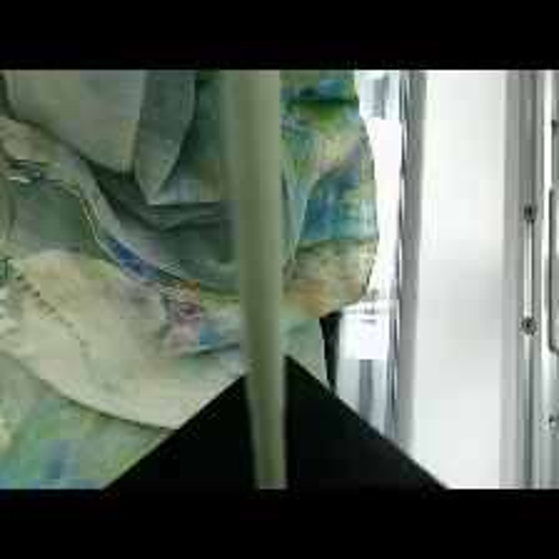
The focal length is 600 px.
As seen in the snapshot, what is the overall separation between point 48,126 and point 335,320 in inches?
6.62

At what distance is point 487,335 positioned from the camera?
0.35 meters

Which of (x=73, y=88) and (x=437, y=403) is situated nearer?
(x=73, y=88)

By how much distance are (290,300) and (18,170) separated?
0.410 feet

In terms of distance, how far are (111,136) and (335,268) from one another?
11.6cm

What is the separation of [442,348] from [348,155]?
125 millimetres

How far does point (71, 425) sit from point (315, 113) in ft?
0.58

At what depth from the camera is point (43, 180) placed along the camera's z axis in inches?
9.48

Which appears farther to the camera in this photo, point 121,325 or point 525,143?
point 525,143

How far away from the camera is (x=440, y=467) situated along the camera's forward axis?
328mm

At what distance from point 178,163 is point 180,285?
0.173 feet

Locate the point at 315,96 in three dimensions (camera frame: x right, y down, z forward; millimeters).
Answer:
(26, -93, 287)

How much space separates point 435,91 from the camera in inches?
13.86

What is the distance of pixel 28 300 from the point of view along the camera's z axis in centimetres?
22.8

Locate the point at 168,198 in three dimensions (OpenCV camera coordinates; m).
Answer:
(-0.039, -0.038, 0.254)

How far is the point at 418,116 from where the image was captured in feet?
1.14

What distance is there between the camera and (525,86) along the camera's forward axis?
14.75 inches

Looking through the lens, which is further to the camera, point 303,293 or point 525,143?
point 525,143

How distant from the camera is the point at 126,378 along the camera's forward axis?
23.5 centimetres

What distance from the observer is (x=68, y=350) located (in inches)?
9.05

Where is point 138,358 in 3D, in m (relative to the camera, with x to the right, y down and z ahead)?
(-0.048, 0.027, 0.239)
